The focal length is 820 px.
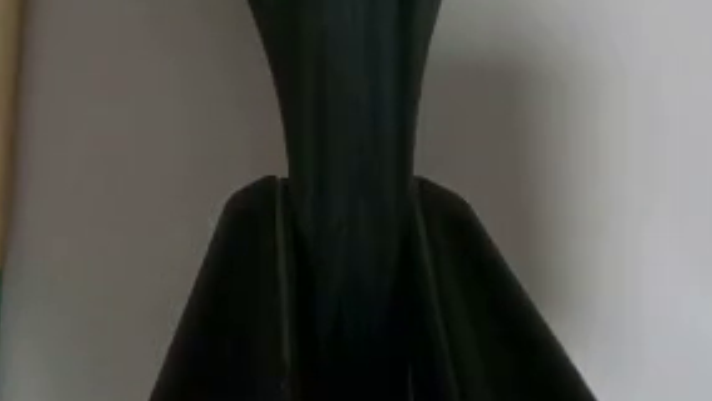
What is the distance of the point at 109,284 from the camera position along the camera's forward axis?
0.168m

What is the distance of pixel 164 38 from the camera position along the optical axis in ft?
0.536

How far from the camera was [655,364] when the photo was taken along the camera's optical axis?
0.178 meters

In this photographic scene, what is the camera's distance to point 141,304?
0.168 m

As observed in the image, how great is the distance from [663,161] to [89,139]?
0.387 ft

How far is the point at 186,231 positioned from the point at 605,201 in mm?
86

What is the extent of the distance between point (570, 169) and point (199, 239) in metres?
0.077

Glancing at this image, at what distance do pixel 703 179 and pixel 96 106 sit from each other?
0.126m

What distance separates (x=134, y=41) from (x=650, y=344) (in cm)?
12.5

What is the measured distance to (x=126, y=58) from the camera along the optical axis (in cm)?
16.4

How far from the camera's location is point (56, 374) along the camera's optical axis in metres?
0.169

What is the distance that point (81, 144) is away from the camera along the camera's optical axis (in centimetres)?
16.5

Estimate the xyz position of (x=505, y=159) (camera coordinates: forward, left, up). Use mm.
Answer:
(167, -29, 8)

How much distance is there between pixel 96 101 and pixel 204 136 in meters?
0.024

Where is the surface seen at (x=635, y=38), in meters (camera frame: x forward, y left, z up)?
(0.171, -0.056, 0.033)

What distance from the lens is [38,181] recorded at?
16.5 centimetres

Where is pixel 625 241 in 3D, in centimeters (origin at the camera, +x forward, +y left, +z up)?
(17.5, -5.5, -0.9)

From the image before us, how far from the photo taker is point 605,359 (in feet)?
0.576
